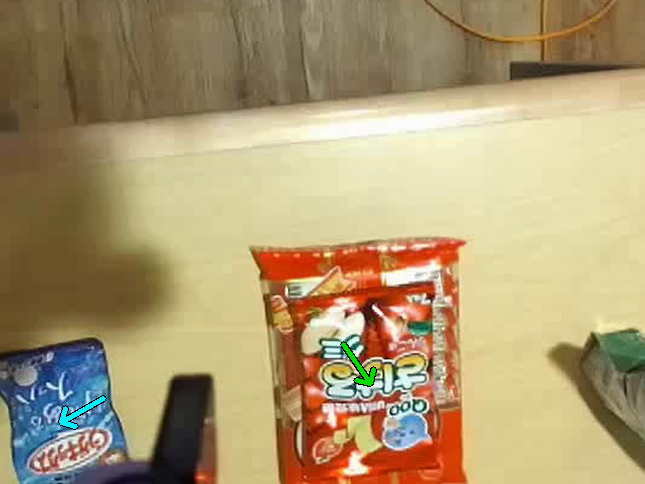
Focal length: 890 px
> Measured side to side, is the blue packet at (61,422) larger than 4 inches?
no
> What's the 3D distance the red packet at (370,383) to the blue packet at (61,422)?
9.1 inches
